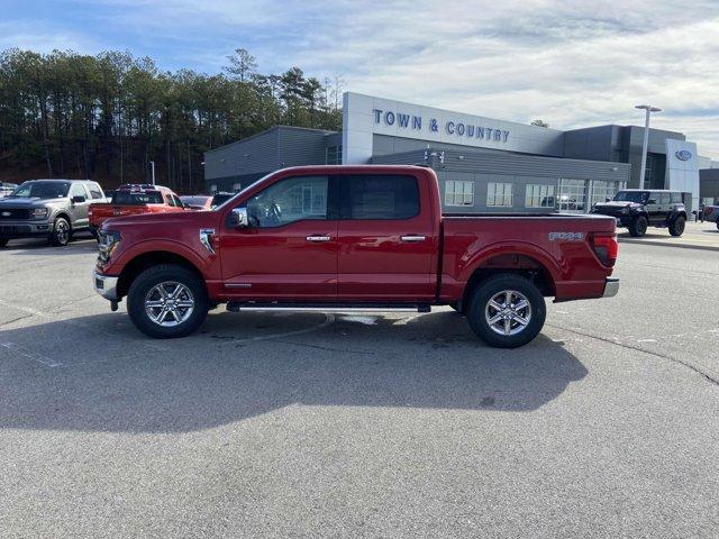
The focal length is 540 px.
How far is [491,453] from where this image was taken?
3648 mm

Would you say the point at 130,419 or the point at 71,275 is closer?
the point at 130,419

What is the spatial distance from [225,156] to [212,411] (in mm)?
62202

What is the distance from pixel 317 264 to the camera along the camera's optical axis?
243 inches

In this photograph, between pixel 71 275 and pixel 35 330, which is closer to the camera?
pixel 35 330

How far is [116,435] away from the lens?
12.6 feet

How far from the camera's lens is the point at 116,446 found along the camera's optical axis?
145 inches

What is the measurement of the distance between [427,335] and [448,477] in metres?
3.52

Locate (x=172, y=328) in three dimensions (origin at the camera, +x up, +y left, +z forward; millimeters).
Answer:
(-689, 2184, 6328)

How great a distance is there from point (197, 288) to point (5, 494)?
3.42 meters

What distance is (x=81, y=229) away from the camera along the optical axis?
17.2 metres

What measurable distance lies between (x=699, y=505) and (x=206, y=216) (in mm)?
5215

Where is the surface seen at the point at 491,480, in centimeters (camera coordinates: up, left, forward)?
(-128, -80, 329)

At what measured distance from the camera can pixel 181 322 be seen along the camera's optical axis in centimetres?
634

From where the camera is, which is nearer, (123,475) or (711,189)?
(123,475)

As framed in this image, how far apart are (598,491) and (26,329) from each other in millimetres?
6612

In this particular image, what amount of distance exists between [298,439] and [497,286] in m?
3.21

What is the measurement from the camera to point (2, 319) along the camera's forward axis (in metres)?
7.24

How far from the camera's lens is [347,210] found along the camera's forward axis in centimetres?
621

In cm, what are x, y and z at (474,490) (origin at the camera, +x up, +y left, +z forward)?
(-129, -67, 317)

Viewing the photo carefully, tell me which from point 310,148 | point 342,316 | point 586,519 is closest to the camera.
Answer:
point 586,519

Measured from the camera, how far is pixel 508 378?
5.17 m

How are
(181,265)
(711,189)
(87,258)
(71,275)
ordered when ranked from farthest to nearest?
1. (711,189)
2. (87,258)
3. (71,275)
4. (181,265)
